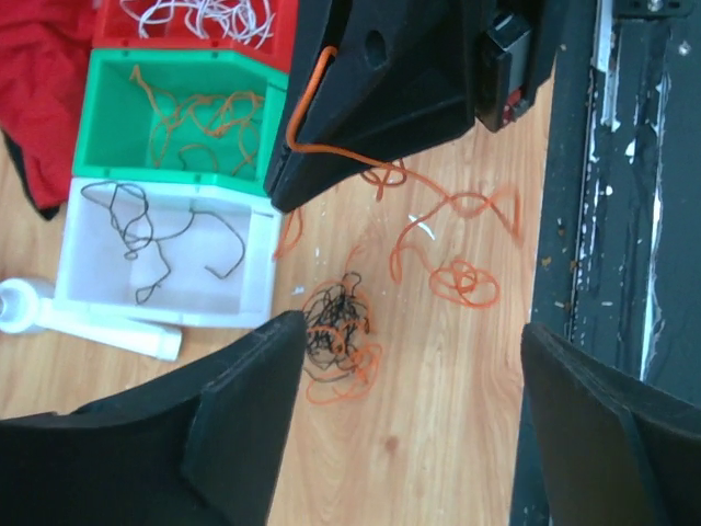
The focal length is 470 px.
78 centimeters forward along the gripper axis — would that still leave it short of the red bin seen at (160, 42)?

no

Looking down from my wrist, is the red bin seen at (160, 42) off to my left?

yes

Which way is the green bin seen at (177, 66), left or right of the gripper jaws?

left

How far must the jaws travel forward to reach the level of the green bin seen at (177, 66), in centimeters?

33.1 centimeters

